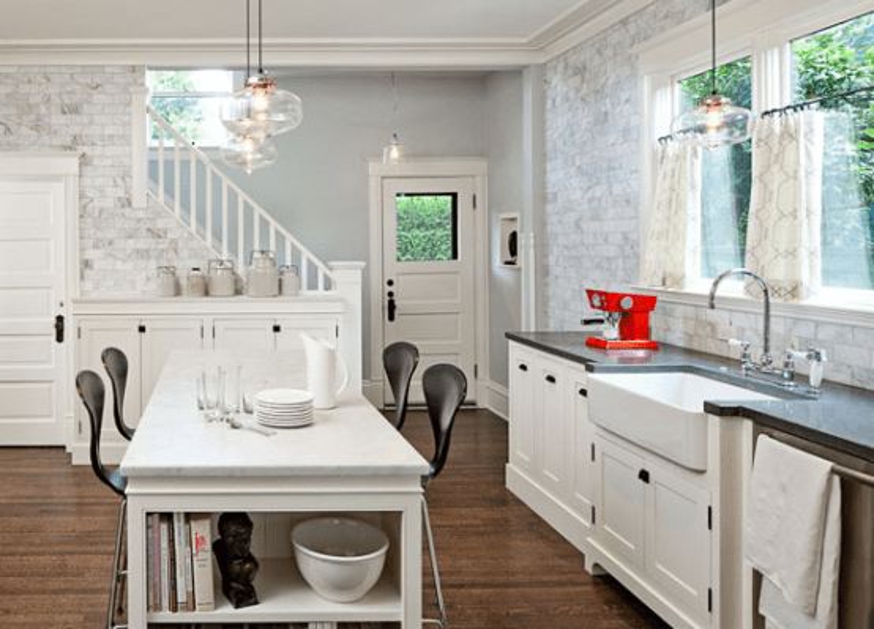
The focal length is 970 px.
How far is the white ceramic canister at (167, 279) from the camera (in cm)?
685.5
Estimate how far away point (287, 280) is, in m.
6.984
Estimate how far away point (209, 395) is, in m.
3.428
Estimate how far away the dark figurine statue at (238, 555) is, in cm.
264.6
